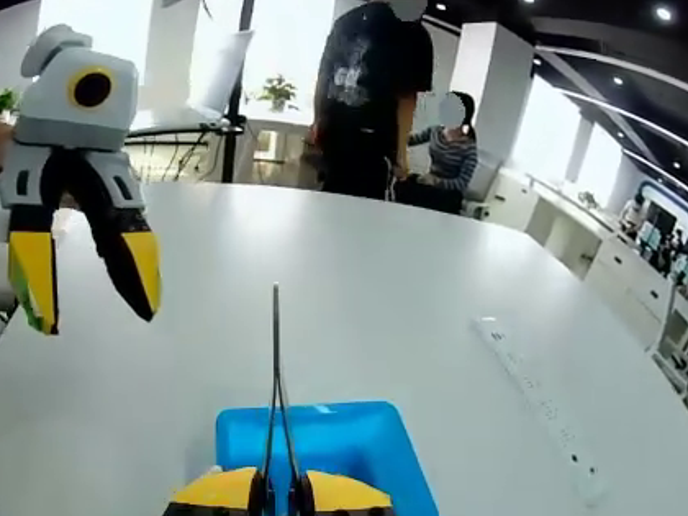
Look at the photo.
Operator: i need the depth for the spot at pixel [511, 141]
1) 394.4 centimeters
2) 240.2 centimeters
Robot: 1
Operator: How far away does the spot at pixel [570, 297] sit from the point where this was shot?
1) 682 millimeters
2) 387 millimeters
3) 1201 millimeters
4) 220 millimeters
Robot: 1
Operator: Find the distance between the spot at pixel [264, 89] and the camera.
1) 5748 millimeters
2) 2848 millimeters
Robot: 2
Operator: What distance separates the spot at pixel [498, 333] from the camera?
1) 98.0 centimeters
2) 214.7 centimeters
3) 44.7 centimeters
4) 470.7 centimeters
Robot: 3
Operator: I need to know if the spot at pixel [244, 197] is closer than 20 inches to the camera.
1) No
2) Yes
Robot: 1
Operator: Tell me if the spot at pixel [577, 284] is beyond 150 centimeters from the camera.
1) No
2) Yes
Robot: 1
